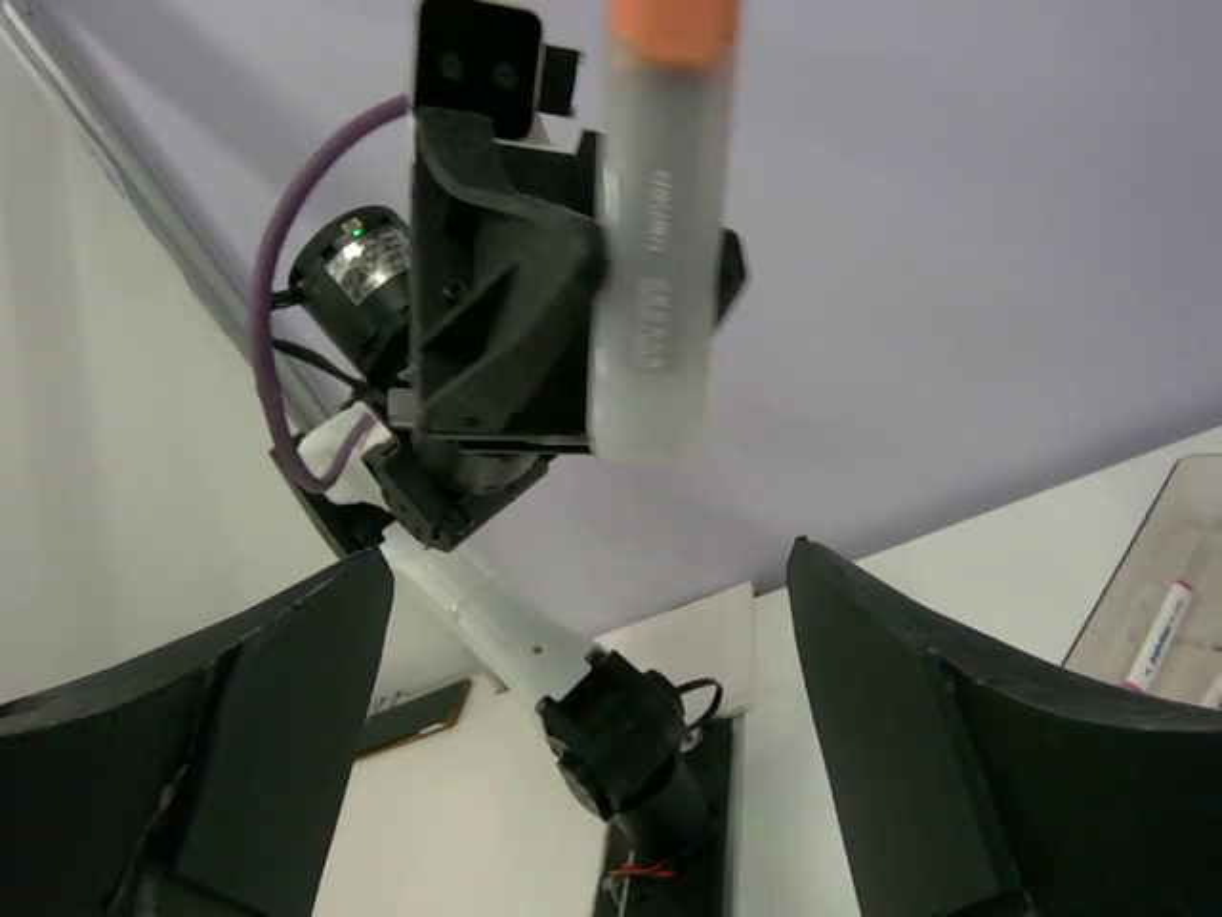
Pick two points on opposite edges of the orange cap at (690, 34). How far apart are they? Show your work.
True span ≈ 2.2 cm
Opposite edges: (613, 34), (736, 34)
Apparent span = 736 - 613 = 123 px
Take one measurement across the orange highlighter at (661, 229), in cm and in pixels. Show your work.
True span ≈ 2.2 cm
Opposite edges: (605, 226), (719, 233)
Apparent span = sqrt((719 - 605)^2 + (233 - 226)^2) = 114 px
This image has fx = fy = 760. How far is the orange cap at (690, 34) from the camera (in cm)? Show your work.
Distance from the camera = focal length * true span / apparent span = 760 * 2.2 / 123 = 13.6 cm
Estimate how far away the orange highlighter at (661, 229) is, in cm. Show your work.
Distance from the camera = focal length * true span / apparent span = 760 * 2.2 / 114 = 14.7 cm
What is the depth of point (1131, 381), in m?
0.618
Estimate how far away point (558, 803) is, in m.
0.627
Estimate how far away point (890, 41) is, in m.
0.543
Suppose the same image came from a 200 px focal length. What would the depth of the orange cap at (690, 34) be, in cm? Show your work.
Distance from the camera = focal length * true span / apparent span = 200 * 2.2 / 123 = 3.6 cm
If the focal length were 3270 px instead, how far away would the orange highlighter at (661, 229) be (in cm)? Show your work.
Distance from the camera = focal length * true span / apparent span = 3270 * 2.2 / 114 = 63.1 cm
